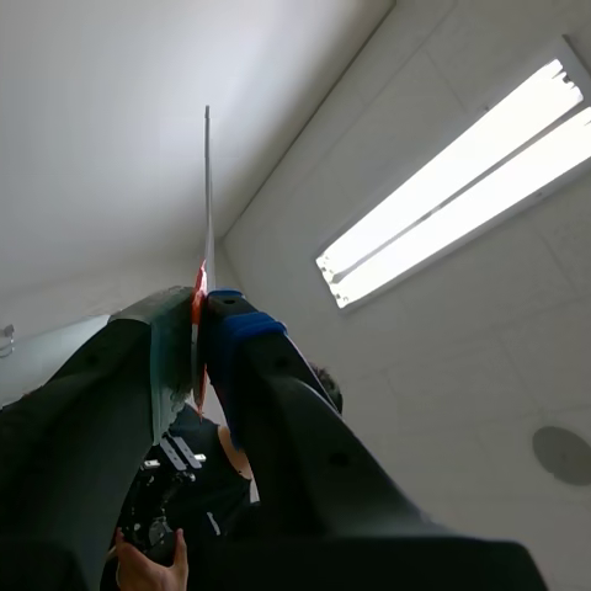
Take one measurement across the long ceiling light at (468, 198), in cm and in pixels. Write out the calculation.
Actual size ≈ 24.1 cm
Endpoints: (439, 155), (485, 223)
Apparent size = √((485 - 439)² + (223 - 155)²) = 82 px
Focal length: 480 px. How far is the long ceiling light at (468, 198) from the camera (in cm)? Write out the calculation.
Distance from the camera = focal length × actual size / apparent size = 480 × 24.1 / 82 = 141.1 cm
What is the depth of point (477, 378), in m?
1.541
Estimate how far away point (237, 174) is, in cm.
200.1
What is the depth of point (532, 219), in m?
1.246
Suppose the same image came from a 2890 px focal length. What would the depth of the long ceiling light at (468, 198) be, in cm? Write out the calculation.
Distance from the camera = focal length × actual size / apparent size = 2890 × 24.1 / 82 = 849.4 cm
